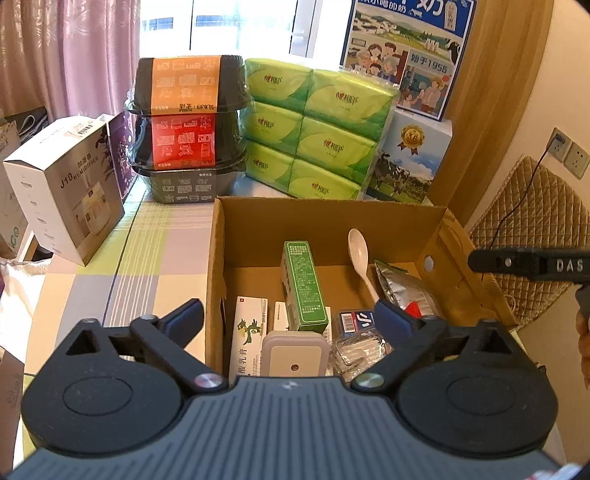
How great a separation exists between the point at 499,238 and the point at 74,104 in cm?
190.9

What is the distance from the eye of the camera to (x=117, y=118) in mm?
361

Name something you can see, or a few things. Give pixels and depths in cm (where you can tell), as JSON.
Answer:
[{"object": "white humidifier box", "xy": [63, 188], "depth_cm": 26.4}, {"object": "open cardboard box", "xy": [243, 236], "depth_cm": 35.4}, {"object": "silver foil pouch", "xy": [402, 284], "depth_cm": 36.4}, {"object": "quilted chair", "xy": [531, 222]}, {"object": "green carton", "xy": [304, 284], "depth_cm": 29.8}, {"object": "clear plastic case", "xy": [360, 347]}]

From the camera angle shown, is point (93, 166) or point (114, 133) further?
point (114, 133)

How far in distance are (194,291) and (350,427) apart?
0.350 m

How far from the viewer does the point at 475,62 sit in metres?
0.482

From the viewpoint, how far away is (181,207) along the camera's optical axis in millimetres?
474

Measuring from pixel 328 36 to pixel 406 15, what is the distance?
109.1 cm

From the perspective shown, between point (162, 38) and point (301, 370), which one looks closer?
point (301, 370)

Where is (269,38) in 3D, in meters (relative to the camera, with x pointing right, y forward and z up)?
(-0.113, 1.254, 1.094)

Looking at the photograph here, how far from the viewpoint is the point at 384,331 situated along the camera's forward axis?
0.409ft

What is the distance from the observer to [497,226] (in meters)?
0.754

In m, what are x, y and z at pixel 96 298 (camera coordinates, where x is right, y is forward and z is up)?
(-0.276, 0.316, -0.090)

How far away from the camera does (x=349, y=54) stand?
0.412 meters

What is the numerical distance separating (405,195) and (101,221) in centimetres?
57.7

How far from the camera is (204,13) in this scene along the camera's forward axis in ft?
3.417

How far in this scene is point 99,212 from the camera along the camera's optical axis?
0.356 metres

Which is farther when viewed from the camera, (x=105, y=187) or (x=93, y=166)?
(x=105, y=187)
